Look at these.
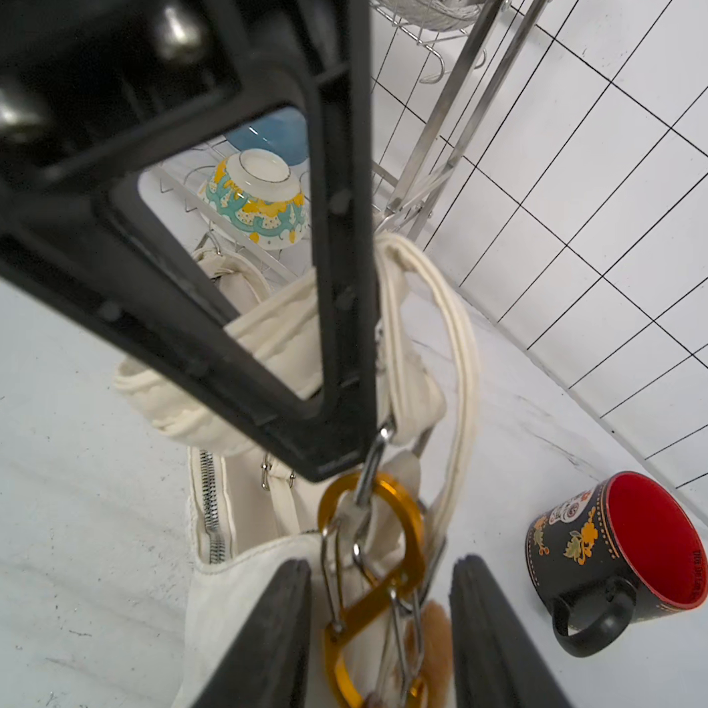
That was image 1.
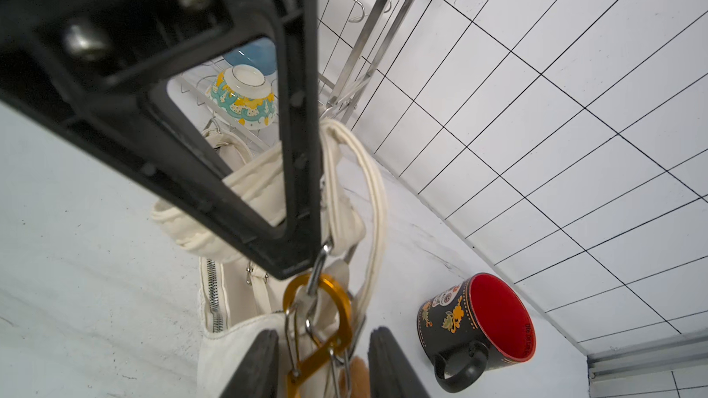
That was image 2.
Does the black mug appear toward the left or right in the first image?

right

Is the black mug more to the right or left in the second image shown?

right

